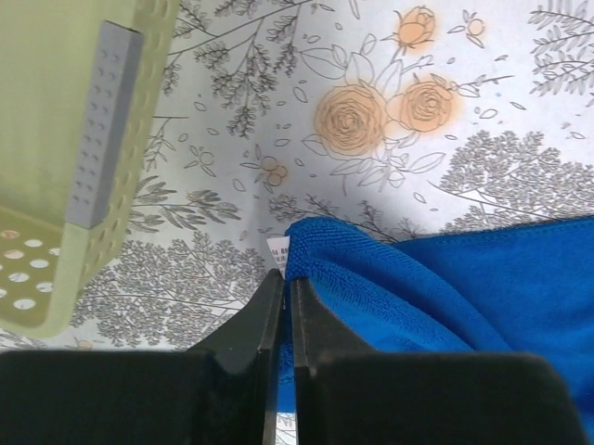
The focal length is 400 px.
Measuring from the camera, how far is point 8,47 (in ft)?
0.72

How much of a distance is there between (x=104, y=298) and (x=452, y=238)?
230 mm

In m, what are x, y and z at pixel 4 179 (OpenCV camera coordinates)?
(-0.182, -0.027, 0.245)

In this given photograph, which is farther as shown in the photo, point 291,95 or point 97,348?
point 97,348

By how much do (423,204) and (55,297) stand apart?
7.65 inches

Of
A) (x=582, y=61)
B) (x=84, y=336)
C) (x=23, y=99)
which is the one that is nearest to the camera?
(x=582, y=61)

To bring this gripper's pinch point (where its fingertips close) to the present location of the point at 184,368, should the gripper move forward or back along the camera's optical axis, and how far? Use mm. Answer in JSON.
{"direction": "back", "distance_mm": 116}

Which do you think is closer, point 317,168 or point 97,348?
point 317,168

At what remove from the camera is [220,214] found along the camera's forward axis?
0.24 meters

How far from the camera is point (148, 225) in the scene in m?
0.25

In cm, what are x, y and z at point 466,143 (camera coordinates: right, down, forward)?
(9.3, -4.3, 21.9)

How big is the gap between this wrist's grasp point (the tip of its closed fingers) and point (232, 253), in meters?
0.11

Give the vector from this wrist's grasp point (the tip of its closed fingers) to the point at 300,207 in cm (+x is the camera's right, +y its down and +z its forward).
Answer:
(0.5, -3.0, 8.9)

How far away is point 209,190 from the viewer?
239 mm

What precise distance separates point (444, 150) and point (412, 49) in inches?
2.21

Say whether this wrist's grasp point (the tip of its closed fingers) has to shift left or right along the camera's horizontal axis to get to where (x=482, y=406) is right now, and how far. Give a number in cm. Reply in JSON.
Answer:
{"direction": "right", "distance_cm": 1.8}

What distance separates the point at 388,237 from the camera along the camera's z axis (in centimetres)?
24.0

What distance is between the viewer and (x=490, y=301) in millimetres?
244

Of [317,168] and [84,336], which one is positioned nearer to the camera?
[317,168]

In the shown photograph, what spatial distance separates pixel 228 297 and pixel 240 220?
5.5cm

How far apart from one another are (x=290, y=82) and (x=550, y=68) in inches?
5.29

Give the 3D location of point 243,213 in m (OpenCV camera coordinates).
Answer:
(-0.032, -0.005, 0.242)

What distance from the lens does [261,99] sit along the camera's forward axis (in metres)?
0.22

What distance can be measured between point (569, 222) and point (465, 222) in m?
0.06

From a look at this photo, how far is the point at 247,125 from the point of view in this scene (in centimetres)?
22.5

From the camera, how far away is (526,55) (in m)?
0.20

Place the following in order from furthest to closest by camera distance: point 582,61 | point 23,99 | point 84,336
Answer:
point 84,336, point 23,99, point 582,61
